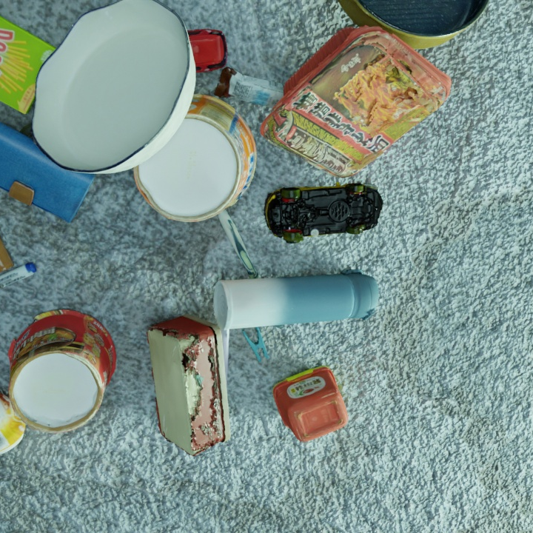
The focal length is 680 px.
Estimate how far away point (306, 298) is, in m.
0.859
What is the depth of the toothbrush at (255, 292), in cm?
90.7
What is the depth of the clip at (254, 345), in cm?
93.9
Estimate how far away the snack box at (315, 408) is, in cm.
94.4
